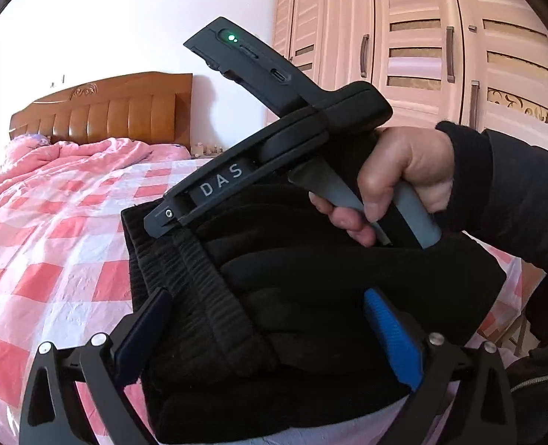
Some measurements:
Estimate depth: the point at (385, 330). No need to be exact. 81 mm
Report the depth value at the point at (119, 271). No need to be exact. 182 mm
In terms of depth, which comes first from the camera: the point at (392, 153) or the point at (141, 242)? the point at (392, 153)
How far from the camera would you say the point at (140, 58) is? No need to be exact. 1221 mm
